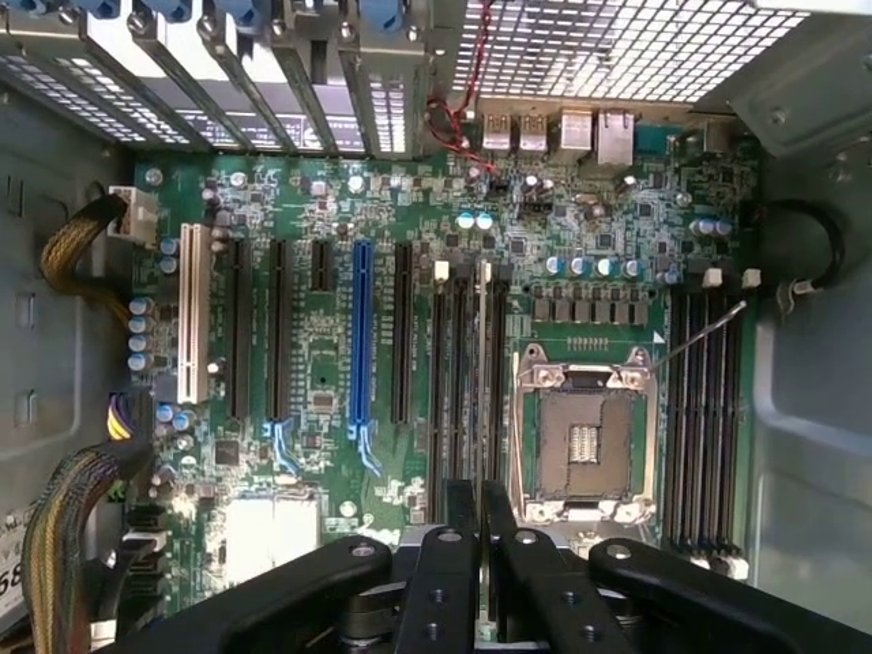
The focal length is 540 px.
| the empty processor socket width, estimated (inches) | 1.9 |
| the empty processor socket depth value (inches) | 10.9 |
